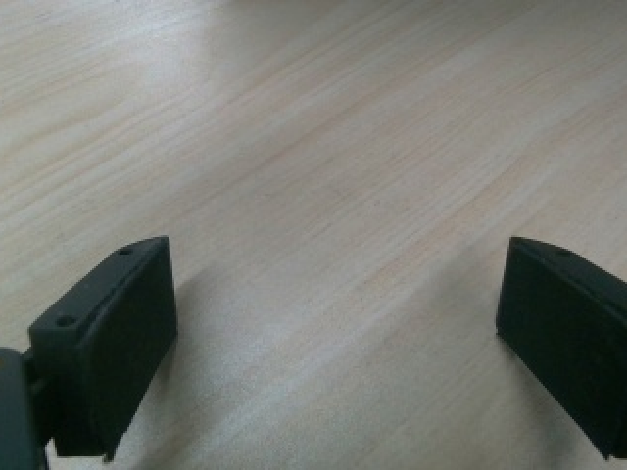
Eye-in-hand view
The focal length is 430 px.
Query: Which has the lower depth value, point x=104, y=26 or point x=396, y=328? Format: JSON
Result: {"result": "point x=396, y=328"}
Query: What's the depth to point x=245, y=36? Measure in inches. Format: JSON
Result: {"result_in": 6.2}
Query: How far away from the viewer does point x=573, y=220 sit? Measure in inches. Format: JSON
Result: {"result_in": 4.8}
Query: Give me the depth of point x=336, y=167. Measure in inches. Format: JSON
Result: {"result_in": 5.1}
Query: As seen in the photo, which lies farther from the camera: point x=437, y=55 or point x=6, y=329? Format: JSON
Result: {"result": "point x=437, y=55"}
